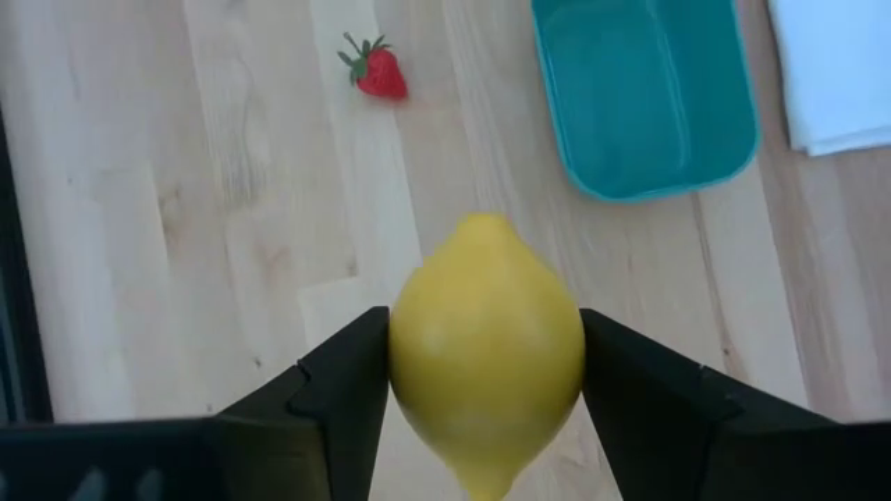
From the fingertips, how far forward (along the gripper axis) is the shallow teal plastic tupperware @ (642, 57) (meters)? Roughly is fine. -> Close to 0.23 m.
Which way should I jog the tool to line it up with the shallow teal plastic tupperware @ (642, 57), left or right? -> The answer is right.
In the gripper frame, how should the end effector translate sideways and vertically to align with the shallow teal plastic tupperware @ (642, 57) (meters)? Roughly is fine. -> Go 0.12 m right and 0.08 m up.
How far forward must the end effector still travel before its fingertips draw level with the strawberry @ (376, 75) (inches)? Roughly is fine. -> The strawberry @ (376, 75): 9 in.
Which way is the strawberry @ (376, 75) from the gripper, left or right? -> left
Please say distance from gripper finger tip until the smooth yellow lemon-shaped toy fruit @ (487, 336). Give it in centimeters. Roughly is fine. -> 3 cm from the fingertips.
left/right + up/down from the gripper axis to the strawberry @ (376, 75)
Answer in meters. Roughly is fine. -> Move 0.06 m left and 0.07 m up.
